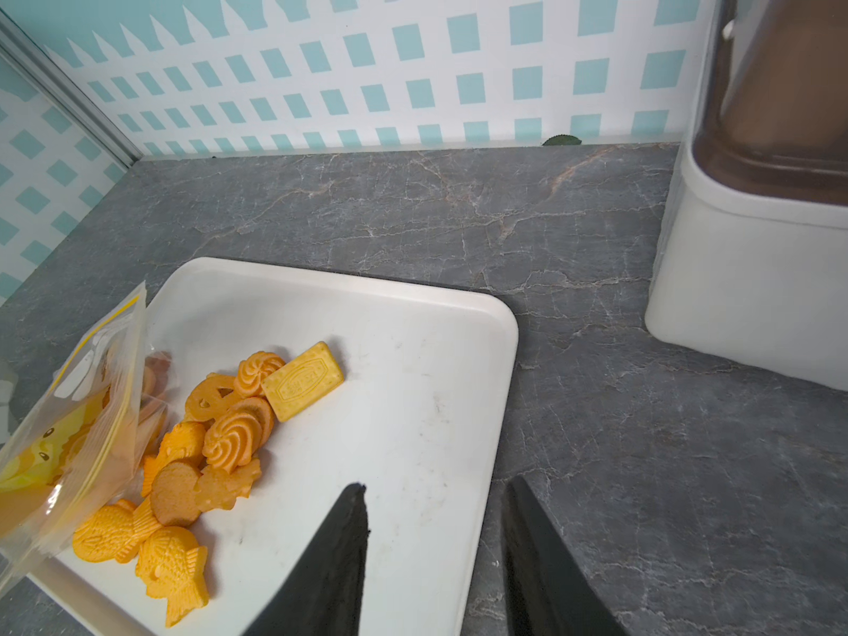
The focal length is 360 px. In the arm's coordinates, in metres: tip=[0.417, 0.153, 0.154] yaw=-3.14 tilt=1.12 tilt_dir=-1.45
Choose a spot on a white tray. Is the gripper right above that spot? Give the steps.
White tray: at (404, 431)
Going straight down, the gripper lands at: (490, 554)
Offset right in the picture ≈ -0.054 m
Offset up in the picture ≈ 0.069 m
Picture right, in the arm's axes = (cos(yaw), sin(yaw)) = (cos(-3.14), sin(-3.14)) = (-1.000, -0.002)
Picture up, in the arm's axes = (-sin(yaw), cos(yaw)) = (0.002, -1.000)
Move = offset right × picture right + offset up × picture up = -0.054 × (-1.000, -0.002) + 0.069 × (0.002, -1.000) = (0.054, -0.069) m
New position = tip + move = (0.417, 0.153) + (0.054, -0.069) = (0.471, 0.084) m
Distance to move = √(0.054² + (-0.069)²) = 0.088 m
Lined up (within 0.02 m)? 0.088 ≥ 0.02, so no
